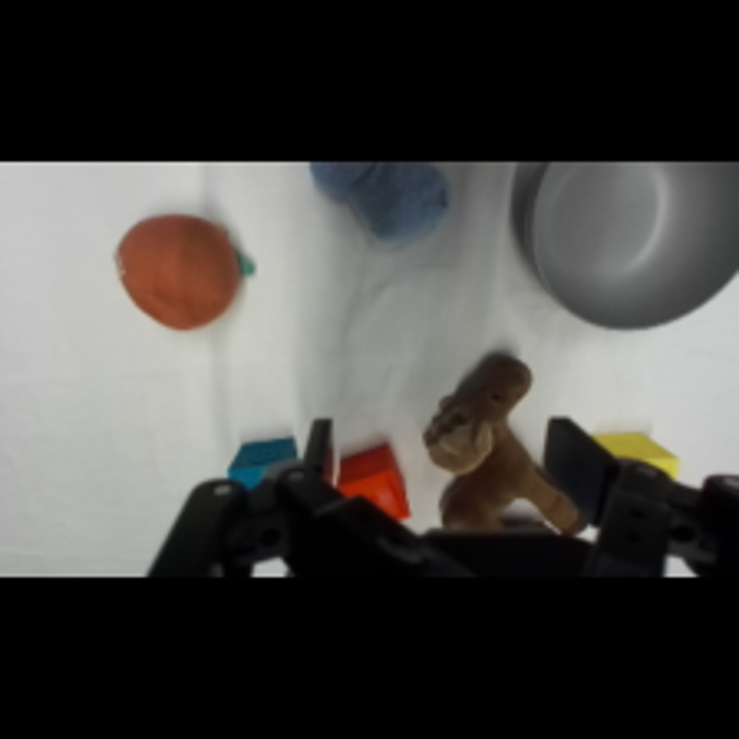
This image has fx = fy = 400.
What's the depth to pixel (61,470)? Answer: 42.9 cm
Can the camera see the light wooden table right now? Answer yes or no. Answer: no
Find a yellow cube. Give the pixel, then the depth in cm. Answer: (635,450), 39.7 cm
